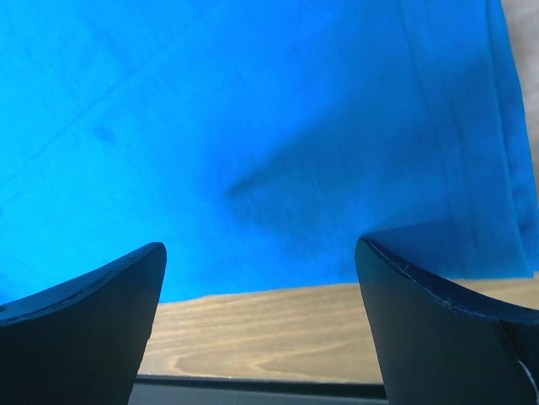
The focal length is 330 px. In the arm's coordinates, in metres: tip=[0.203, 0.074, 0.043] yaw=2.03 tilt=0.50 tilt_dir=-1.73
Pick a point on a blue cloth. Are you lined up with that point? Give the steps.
Blue cloth: pixel (253, 135)
Spot straight below the gripper: (276, 223)
Offset right in the picture ≈ -0.010 m
Offset up in the picture ≈ 0.045 m
Picture right, in the arm's axes = (cos(yaw), sin(yaw)) = (cos(2.03), sin(2.03)) = (-0.443, 0.896)
Picture up, in the arm's axes = (-sin(yaw), cos(yaw)) = (-0.896, -0.443)
Move = offset right × picture right + offset up × picture up = -0.010 × (-0.443, 0.896) + 0.045 × (-0.896, -0.443) = (-0.036, -0.029) m
Goal = tip + move = (0.203, 0.074) + (-0.036, -0.029) = (0.167, 0.045) m
Length of the move = √((-0.036)² + (-0.029)²) = 0.046 m
Lined up (within 0.02 m)? 0.046 ≥ 0.02, so no
